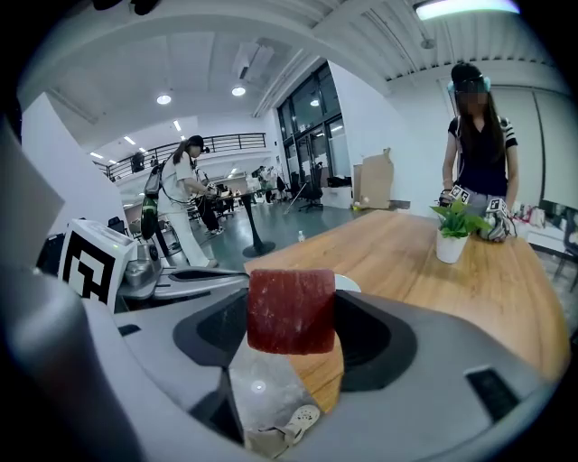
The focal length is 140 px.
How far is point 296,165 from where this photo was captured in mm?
5313

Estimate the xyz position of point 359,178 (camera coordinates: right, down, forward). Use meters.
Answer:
(1.608, -1.173, 2.964)

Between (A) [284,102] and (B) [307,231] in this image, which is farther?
(A) [284,102]

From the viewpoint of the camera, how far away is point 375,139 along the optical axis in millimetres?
2371

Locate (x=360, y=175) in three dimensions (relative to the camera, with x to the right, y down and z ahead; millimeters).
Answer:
(1621, -1231, 2933)

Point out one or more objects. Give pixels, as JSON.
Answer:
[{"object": "person", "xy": [476, 154]}]

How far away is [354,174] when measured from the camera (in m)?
3.074

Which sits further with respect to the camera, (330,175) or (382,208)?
(330,175)

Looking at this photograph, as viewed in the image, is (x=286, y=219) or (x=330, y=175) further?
(x=330, y=175)

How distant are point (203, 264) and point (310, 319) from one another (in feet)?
5.652

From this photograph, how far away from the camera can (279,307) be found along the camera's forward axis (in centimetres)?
8.2

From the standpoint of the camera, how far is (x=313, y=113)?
12.209 ft

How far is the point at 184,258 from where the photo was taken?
6.015ft

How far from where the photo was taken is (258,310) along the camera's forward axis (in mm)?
82

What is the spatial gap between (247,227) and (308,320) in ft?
9.616

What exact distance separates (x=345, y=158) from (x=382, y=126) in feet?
4.611

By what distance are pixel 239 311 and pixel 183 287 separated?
0.074m

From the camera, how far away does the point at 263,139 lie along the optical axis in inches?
232.42
